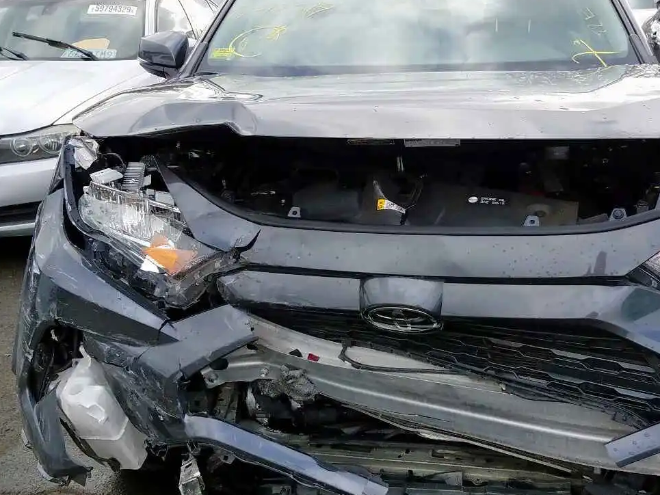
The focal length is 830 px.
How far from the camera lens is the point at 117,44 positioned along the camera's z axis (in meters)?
6.15

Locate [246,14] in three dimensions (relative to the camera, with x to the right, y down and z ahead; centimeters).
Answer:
(-35, -98, 358)

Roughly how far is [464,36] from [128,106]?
144 cm

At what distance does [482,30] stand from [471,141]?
1259mm

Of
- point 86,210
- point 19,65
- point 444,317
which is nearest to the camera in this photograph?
point 444,317

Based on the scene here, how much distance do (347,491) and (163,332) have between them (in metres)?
0.56

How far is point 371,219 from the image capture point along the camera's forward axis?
7.56 feet

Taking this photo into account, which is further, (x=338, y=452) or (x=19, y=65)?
(x=19, y=65)

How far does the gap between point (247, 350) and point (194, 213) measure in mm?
377

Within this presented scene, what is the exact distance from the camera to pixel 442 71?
9.70 ft

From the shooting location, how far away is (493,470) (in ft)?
6.34

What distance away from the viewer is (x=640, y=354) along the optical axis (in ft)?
5.76

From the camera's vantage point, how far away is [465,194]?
2.40 metres

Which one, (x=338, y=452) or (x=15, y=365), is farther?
(x=15, y=365)

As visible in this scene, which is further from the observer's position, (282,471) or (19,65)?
(19,65)

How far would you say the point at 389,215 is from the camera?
89.7 inches

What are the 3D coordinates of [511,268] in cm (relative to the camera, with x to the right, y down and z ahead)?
(40, 5, 180)

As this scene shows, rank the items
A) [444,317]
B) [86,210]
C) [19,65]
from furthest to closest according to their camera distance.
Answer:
[19,65]
[86,210]
[444,317]

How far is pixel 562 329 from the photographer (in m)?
1.77

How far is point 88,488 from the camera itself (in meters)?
2.89

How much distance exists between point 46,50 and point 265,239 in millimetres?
4787

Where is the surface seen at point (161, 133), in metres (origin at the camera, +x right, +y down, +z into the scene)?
(-0.42, -0.28, 2.14)

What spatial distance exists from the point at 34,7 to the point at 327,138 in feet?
17.4
